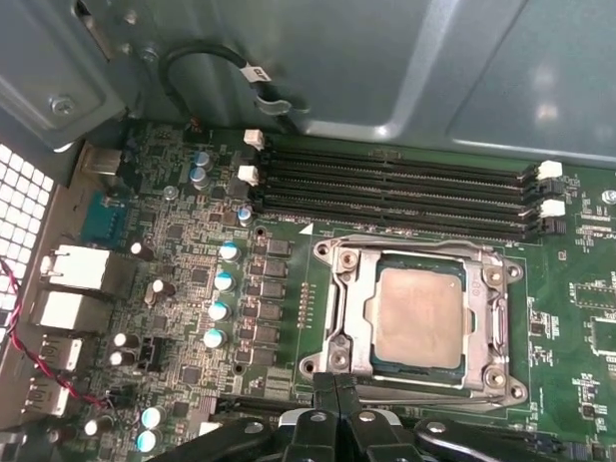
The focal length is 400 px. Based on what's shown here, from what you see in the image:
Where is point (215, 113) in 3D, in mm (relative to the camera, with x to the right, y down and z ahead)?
(-48, -61, 208)

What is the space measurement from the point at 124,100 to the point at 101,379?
0.124 meters

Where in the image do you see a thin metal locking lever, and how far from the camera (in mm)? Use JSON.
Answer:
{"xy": [420, 241], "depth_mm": 197}

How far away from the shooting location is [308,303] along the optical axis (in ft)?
0.617

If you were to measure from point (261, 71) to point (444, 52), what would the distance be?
0.077 metres

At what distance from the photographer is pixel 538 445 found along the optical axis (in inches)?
6.39

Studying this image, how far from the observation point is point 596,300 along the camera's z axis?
0.619 ft

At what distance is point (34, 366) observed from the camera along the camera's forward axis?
16.3 centimetres

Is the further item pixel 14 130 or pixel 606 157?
pixel 606 157

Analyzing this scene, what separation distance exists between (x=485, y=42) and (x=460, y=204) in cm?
8.0

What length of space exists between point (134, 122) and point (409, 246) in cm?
16.2

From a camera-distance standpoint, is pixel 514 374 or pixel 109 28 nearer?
pixel 109 28

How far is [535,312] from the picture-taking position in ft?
0.613

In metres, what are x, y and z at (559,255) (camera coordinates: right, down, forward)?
(0.126, 0.012, 0.196)

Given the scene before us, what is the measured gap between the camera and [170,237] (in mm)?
198

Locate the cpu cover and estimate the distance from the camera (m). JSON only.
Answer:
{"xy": [352, 295], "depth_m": 0.183}

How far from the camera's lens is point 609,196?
204 mm

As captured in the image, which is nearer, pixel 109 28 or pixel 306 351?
pixel 109 28

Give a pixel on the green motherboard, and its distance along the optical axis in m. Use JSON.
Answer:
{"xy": [182, 325], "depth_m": 0.185}

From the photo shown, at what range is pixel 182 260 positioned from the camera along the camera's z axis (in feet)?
0.639
